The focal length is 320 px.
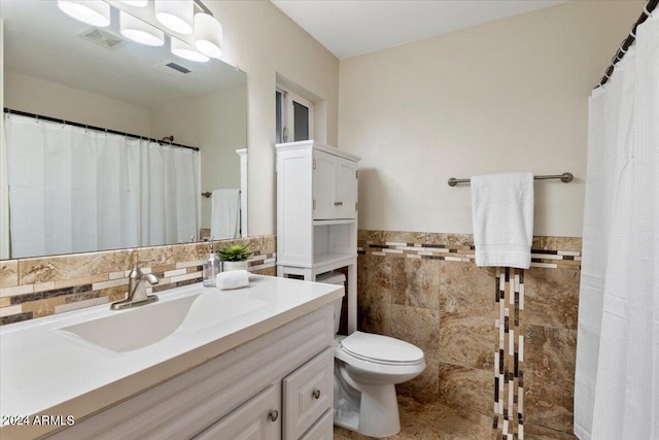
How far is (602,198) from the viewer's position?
1472 millimetres

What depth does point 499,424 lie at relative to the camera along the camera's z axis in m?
1.83

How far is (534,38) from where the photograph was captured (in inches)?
72.3

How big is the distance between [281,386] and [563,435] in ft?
5.64

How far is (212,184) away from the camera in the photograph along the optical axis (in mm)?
1451

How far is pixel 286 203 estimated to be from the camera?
1.75 metres

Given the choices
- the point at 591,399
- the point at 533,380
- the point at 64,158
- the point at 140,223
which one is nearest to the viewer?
the point at 64,158

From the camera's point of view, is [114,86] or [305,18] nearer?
[114,86]

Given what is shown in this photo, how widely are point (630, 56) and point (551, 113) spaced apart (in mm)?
730

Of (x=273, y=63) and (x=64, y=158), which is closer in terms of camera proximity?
(x=64, y=158)

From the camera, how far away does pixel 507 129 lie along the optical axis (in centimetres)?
191

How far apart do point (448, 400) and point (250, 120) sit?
202cm

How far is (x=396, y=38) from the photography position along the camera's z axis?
2.13 m

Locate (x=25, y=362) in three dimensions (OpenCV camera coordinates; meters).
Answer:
(-0.60, 0.28, 0.64)

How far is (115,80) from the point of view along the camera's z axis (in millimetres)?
1137

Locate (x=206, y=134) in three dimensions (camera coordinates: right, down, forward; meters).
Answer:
(-0.55, -0.38, 1.43)

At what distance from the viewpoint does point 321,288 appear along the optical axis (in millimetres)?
1234

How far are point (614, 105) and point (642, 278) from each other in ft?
2.61

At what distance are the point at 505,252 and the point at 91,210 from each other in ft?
6.28

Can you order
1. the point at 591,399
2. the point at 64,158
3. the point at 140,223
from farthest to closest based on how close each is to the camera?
the point at 591,399
the point at 140,223
the point at 64,158

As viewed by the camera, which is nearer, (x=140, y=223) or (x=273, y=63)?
(x=140, y=223)

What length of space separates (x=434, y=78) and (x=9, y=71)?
6.72ft

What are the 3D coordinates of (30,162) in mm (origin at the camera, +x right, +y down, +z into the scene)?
(-855, -165, 924)
